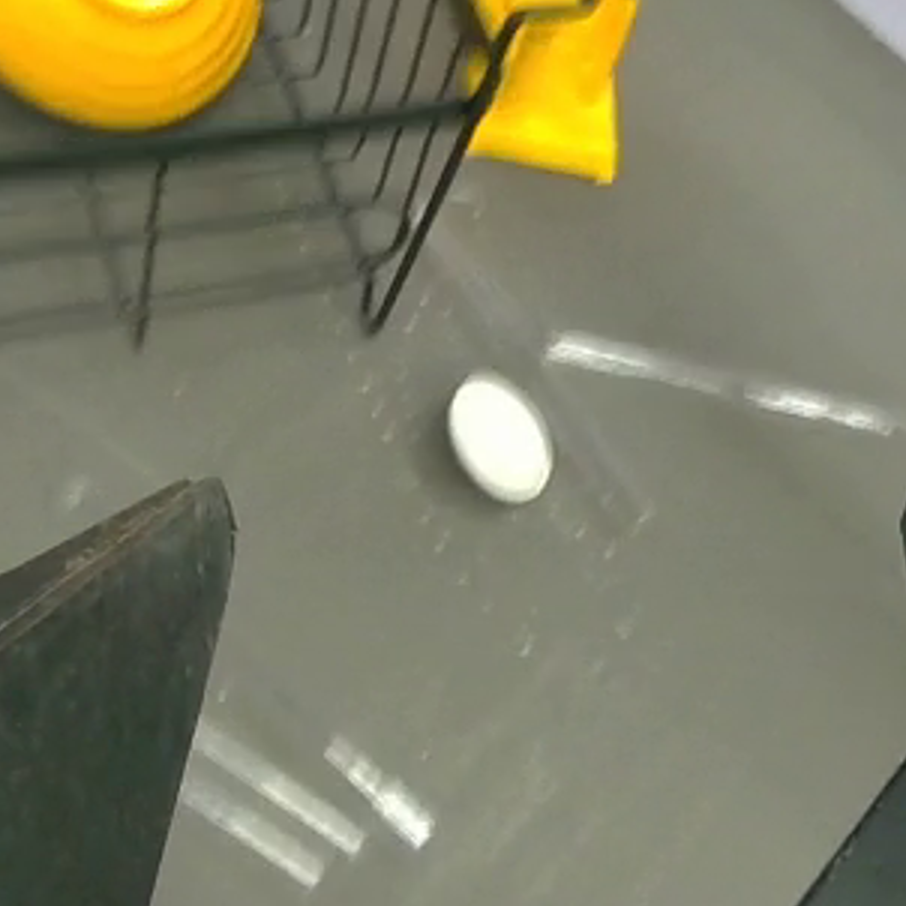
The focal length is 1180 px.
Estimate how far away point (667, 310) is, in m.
0.56
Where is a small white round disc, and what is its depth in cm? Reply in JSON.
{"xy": [496, 430], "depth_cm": 47.5}
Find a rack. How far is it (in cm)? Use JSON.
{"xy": [310, 181], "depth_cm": 53.2}
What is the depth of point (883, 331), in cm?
59.8
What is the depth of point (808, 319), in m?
0.58
